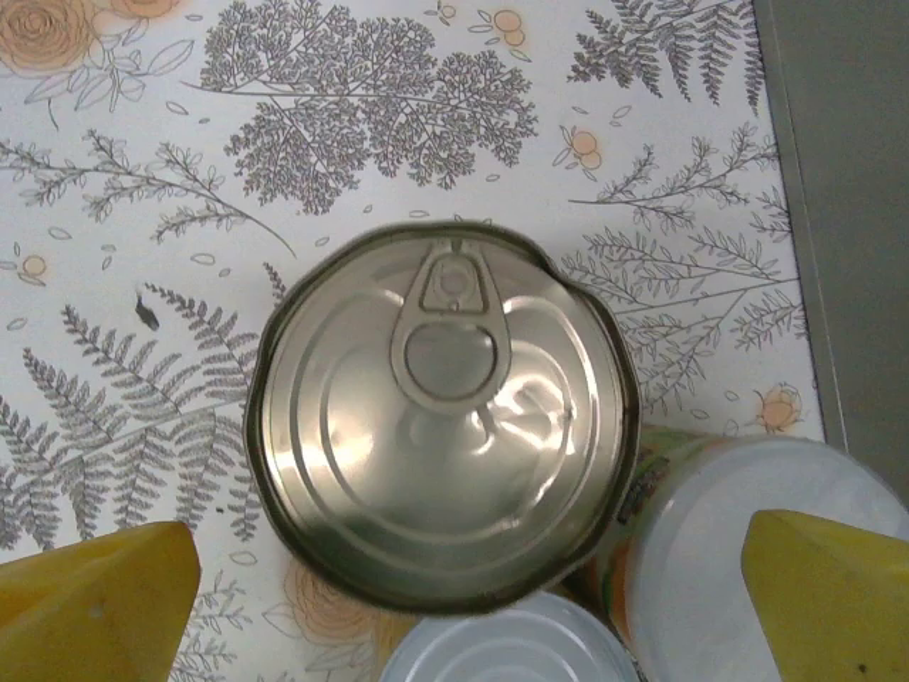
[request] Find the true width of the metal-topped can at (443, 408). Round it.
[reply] Somewhere near 7 centimeters.
